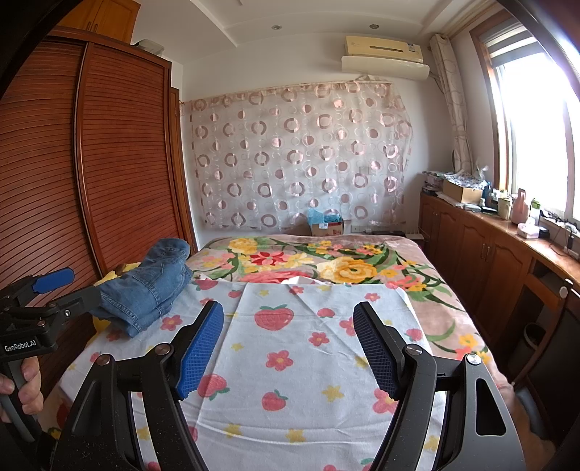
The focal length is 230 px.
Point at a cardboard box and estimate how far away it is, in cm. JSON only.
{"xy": [333, 228], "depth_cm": 195.1}
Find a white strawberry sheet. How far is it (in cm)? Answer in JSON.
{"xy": [289, 395], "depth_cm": 24.1}
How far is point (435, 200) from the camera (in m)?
1.681
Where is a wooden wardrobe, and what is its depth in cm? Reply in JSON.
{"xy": [123, 153], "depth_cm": 74.8}
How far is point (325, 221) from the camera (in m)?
2.021
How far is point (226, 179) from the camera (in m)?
2.162
